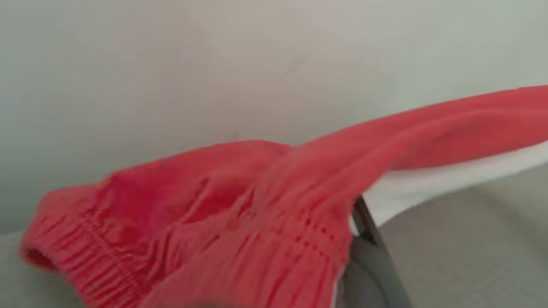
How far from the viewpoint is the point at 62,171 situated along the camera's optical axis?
0.303m

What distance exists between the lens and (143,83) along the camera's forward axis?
0.926 feet

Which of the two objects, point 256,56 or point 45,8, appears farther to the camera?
point 256,56

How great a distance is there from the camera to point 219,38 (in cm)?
28.5

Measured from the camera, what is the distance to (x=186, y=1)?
0.254 m

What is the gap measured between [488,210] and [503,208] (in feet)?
0.079

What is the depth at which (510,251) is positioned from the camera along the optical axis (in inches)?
9.51

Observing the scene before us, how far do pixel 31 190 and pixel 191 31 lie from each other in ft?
0.553

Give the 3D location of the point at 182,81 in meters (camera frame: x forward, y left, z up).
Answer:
(0.297, 0.066, 0.054)

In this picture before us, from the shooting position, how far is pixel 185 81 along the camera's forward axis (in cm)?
29.8

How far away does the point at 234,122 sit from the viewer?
1.158 ft

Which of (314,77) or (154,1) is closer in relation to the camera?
(154,1)

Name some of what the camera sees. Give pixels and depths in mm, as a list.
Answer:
- grey cushion [522, 298]: 207 mm

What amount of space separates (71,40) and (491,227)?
29.7 centimetres

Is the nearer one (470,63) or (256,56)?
(256,56)

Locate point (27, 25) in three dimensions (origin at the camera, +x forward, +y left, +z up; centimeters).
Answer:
(22.2, 13.3, 7.0)

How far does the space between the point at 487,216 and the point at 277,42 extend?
0.208m

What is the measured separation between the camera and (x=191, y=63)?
289mm
